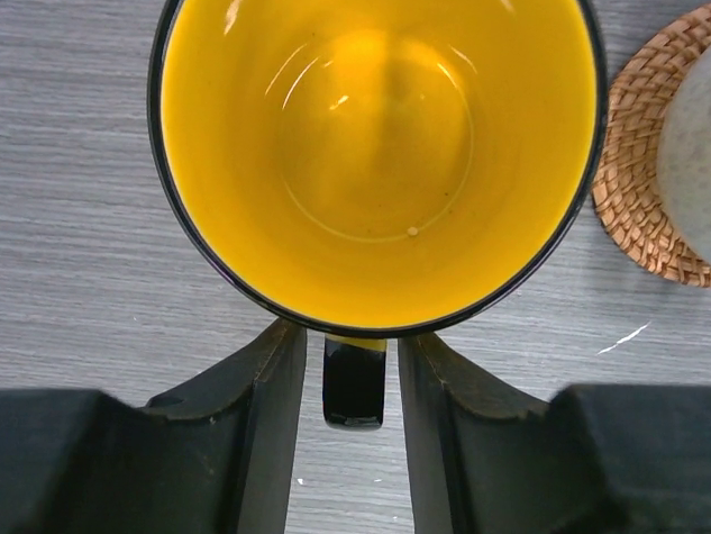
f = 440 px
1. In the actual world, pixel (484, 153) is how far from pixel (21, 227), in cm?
19.1 cm
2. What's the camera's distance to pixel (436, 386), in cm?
8.3 cm
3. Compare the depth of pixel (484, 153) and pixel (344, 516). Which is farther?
pixel (344, 516)
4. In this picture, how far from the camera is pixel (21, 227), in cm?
18.7 cm
